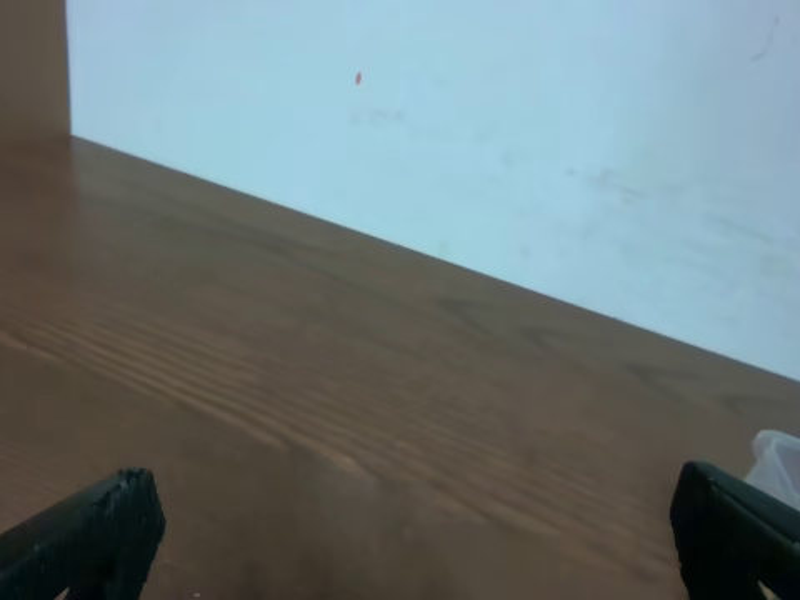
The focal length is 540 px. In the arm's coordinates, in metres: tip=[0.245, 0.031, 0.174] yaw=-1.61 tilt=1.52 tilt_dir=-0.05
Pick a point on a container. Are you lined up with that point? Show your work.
Container: pixel (784, 454)
Spot straight below the gripper: below the image
Gap right in the image ≈ 0.244 m
Gap up in the image ≈ 0.154 m
Image right, in the arm's axes = (cos(yaw), sin(yaw)) = (cos(-1.61), sin(-1.61)) = (-0.039, -0.999)
Image up, in the arm's axes = (-sin(yaw), cos(yaw)) = (0.999, -0.039)
Move = gap right × image right + gap up × image up = 0.244 × (-0.039, -0.999) + 0.154 × (0.999, -0.039) = (0.144, -0.250) m
Target = tip + move = (0.245, 0.031) + (0.144, -0.250) = (0.389, -0.219) m
Distance to move = √(0.144² + (-0.250)²) = 0.289 m
Lined up (within 0.02 m)? 0.289 ≥ 0.02, so no
